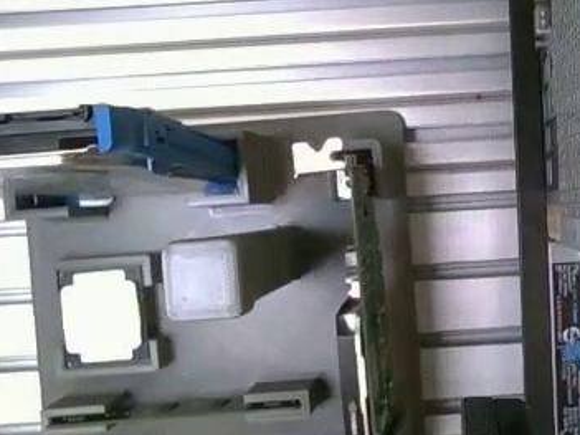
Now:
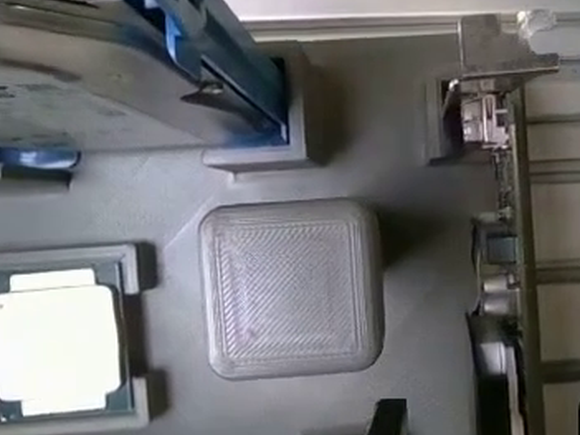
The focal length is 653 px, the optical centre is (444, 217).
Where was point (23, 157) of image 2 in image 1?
[81, 202]
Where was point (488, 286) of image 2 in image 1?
[347, 280]
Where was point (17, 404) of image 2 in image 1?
[78, 356]
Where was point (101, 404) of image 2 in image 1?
[129, 356]
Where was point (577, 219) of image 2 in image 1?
[443, 235]
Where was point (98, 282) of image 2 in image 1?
[126, 278]
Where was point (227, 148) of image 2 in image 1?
[205, 192]
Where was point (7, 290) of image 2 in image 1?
[71, 283]
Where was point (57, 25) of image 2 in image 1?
[96, 162]
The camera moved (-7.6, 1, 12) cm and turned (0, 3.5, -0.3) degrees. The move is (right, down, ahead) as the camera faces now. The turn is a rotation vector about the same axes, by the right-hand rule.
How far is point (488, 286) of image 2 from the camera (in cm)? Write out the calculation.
In image 1: (347, 280)
Lens distortion: small
Without the rotation = (347, 280) rotated by (0, -3.5, 0.3) degrees = (305, 280)
Shift in x = 305 - 488 = -183 px
Pixels from centre = 305 - 444 = -139 px
Depth = (focal length * move right - pixels from centre * move ahead) / shift = (653 * (-7.6) - (-139) * 12) / (-183) = (-4962.8 - (-1668)) / (-183) = -3294.8 / (-183) = 18.0 cm
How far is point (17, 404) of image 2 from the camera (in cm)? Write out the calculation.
In image 1: (78, 356)
Lens distortion: too large to triangulate
Estimated depth: about 22.6 cm
